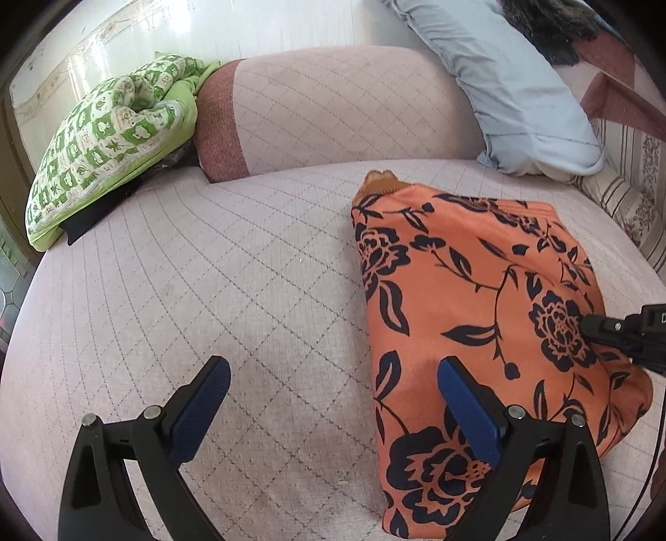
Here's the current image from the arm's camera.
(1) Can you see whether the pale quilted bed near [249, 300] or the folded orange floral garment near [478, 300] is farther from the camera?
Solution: the pale quilted bed
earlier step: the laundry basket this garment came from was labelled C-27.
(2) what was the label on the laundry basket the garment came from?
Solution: the basket was labelled C-27.
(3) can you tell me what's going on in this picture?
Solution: a gripper with two dark jaws is over a pale quilted surface where a folded orange cloth with a black floral pattern lies, with pillows and other fabric items around the back.
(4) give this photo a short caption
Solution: folded floral cloth on quilted surface
